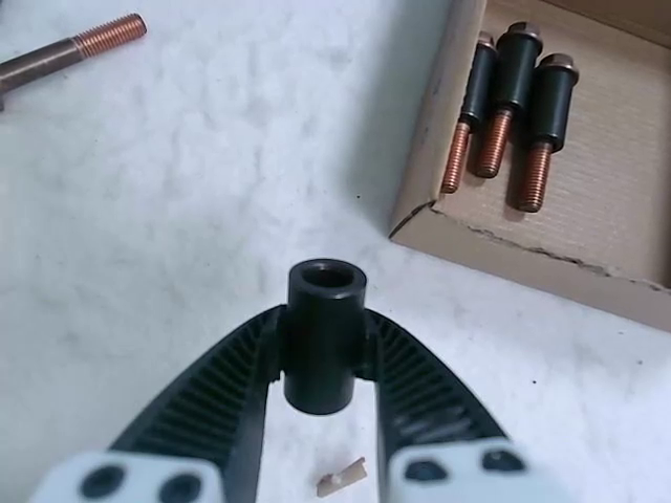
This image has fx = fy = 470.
how long the short black cylindrical sleeve in real life
(A) 4.2 cm (B) 2.6 cm (C) 6.6 cm (D) 10.4 cm
Answer: A
Jaw opening for the short black cylindrical sleeve?
Answer: 2.0 cm
